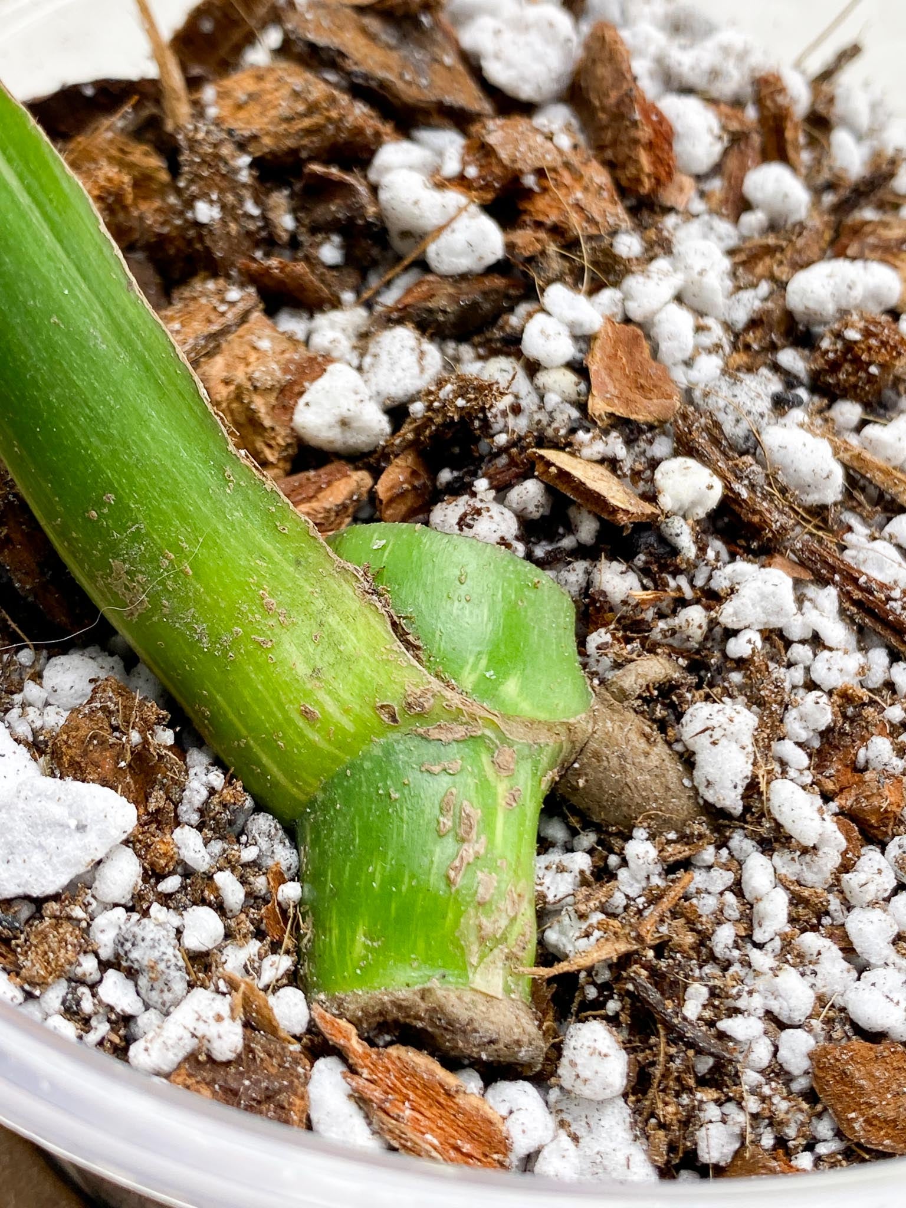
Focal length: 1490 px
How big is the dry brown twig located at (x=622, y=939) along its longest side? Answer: It measures roughly 0.014 m.
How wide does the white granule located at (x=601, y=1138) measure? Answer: Best guess: 0.006 m.
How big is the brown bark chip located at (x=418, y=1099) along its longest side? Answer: Looks like 0.018 m.
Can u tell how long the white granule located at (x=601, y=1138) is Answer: I make the white granule located at (x=601, y=1138) about 0.010 m.
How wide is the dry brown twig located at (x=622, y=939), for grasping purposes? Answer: The dry brown twig located at (x=622, y=939): about 0.002 m.
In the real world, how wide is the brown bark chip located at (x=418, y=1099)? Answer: Roughly 0.007 m.
